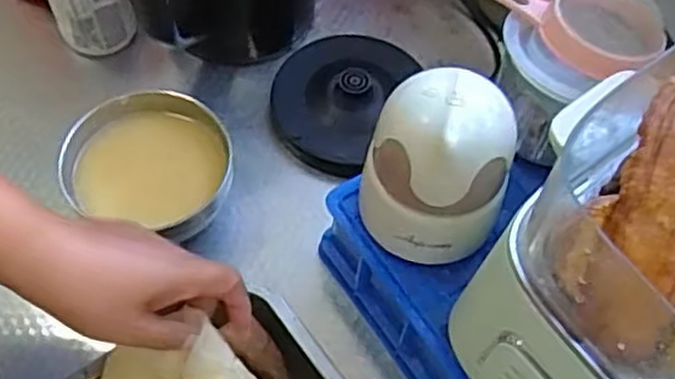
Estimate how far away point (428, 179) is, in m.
0.420
